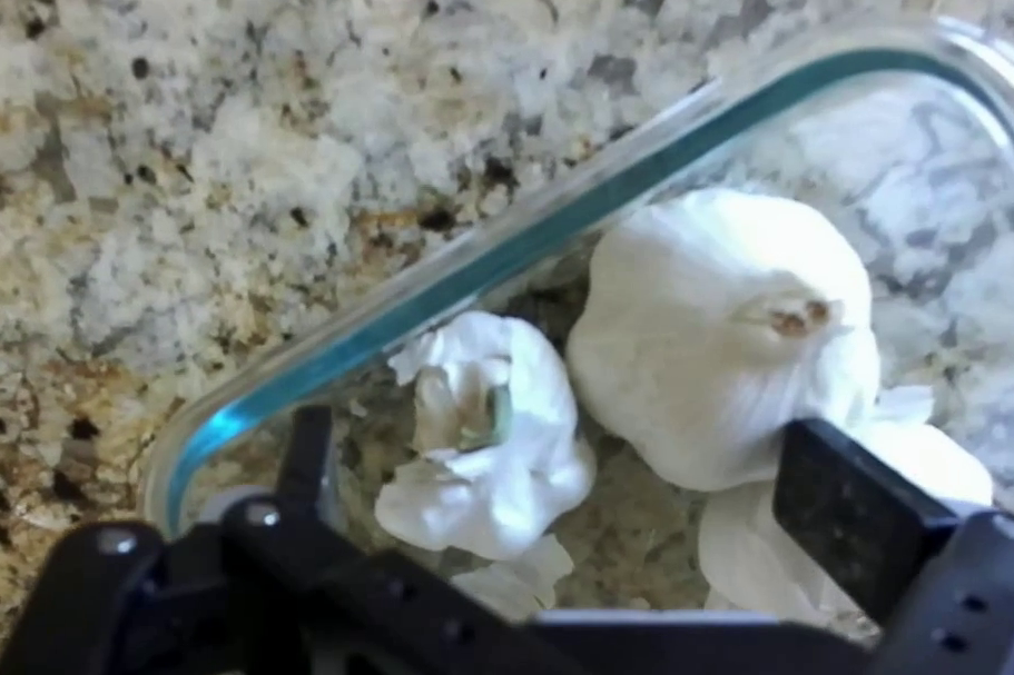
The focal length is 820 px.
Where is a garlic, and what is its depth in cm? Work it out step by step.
Location: (721, 348)
Endpoints: (690, 194), (753, 481)
Size in the image = sqrt((753 - 690)**2 + (481 - 194)**2) = 294 px
Actual size ~ 5.8 cm
Depth = focal length * actual size / size in the image = 820 * 5.8 / 294 = 16.2 cm
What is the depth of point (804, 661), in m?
0.090
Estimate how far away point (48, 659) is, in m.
0.086
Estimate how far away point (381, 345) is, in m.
0.195
